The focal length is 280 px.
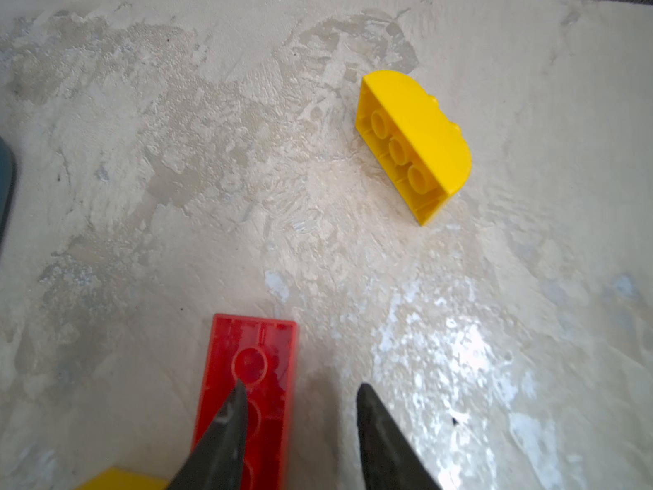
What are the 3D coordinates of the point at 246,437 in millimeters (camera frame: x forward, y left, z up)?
(88, 26, -57)

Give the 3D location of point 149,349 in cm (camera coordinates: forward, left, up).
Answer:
(12.0, 8.1, -4.4)

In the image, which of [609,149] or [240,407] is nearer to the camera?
[240,407]

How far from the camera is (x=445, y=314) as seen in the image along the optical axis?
0.127 meters

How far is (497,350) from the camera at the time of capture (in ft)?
0.403

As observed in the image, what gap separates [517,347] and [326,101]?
14.6cm

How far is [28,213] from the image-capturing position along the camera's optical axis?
5.44 inches

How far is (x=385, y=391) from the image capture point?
0.118 meters

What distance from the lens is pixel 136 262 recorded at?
0.132 metres

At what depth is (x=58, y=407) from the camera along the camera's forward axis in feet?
0.370

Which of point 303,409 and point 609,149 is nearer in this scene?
point 303,409

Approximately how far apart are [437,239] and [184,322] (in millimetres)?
124

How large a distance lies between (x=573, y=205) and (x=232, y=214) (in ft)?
0.540

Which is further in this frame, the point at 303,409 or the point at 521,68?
the point at 521,68

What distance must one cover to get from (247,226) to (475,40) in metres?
0.171

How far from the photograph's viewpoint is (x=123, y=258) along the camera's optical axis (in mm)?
132

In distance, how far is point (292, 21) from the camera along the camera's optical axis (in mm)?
179
